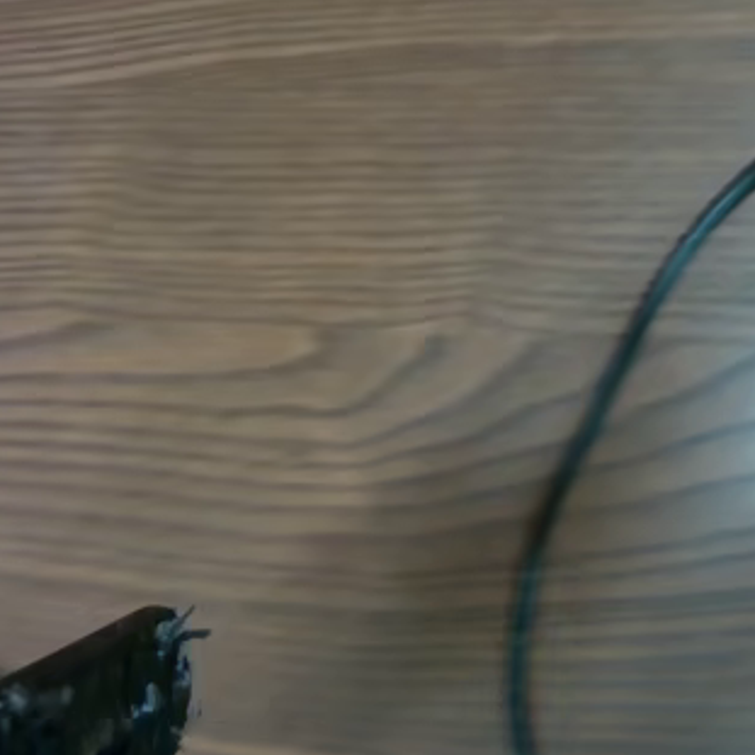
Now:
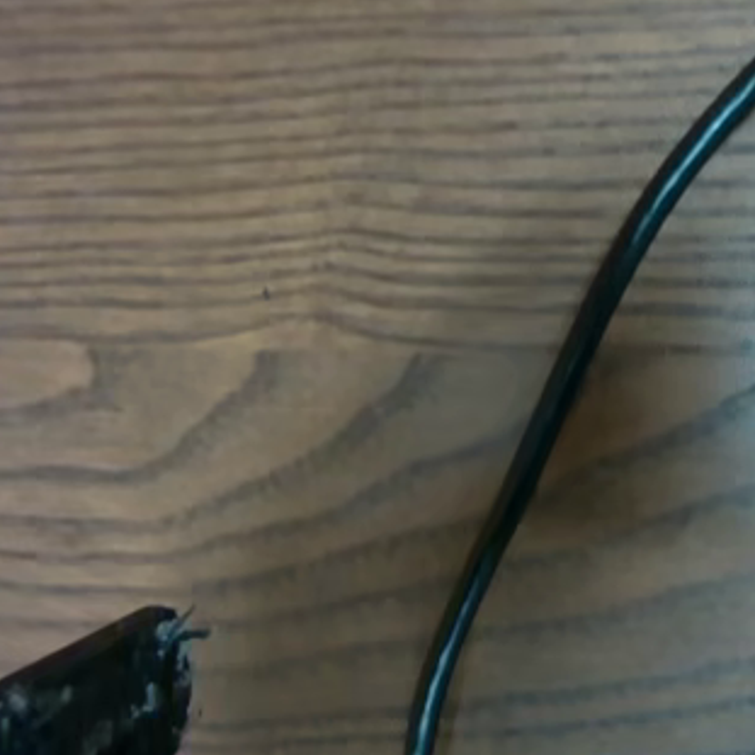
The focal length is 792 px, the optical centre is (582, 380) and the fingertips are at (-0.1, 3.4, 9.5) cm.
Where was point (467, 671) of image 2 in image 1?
[555, 540]
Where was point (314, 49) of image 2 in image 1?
[475, 151]
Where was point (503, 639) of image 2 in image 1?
[580, 518]
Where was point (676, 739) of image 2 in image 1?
[686, 581]
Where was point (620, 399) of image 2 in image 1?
[659, 368]
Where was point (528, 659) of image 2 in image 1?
[595, 530]
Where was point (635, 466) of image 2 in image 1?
[667, 410]
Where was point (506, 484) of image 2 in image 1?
[582, 421]
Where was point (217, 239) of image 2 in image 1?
[405, 264]
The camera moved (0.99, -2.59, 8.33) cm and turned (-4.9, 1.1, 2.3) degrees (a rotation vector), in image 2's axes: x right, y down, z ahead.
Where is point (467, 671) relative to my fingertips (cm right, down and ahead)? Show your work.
Match in image 1: (555, 540)
Lens distortion: small
Without the rotation = (555, 540) rotated by (4.9, -1.1, -2.3) degrees = (545, 472)
Disparity in y = 472 - 671 = -199 px
Pixels from centre = 472 - 380 = 92 px
Depth = (focal length * move down - pixels from centre * move ahead) / disparity = (792 * (-2.59) - 92 * 8.33) / (-199) = (-2051.28 - 766.36) / (-199) = -2817.64 / (-199) = 14.2 cm
Right of the camera = (x - centre x) * depth / focal length = (467 - 582) * 14.2 / 792 = -2.1 cm
Down from the camera = (y - centre y) * depth / focal length = (671 - 380) * 14.2 / 792 = 5.2 cm
Offset = (right, down, depth) - fingertips = (-2.1, 5.2, 14.2) - (-0.1, 3.4, 9.5) = (-2.0, 1.8, 4.7) cm
Would closing now pinch that exact spot? no
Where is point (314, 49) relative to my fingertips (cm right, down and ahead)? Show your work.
Match in image 1: (475, 151)
Lens distortion: small
Without the rotation = (475, 151) rotated by (4.9, -1.1, -2.3) degrees = (445, 80)
Disparity in x = 445 - 314 = 131 px
Pixels from centre = 445 - 582 = -137 px
Depth = (focal length * move right - pixels from centre * move ahead) / disparity = (792 * 0.99 - (-137) * 8.33) / 131 = (784.08 - (-1141.21)) / 131 = 1925.29 / 131 = 14.7 cm
Right of the camera = (x - centre x) * depth / focal length = (314 - 582) * 14.7 / 792 = -5.0 cm
Down from the camera = (y - centre y) * depth / focal length = (49 - 380) * 14.7 / 792 = -6.1 cm
Offset = (right, down, depth) - fingertips = (-5.0, -6.1, 14.7) - (-0.1, 3.4, 9.5) = (-4.9, -9.5, 5.2) cm
Would closing now pinch that exact spot? no
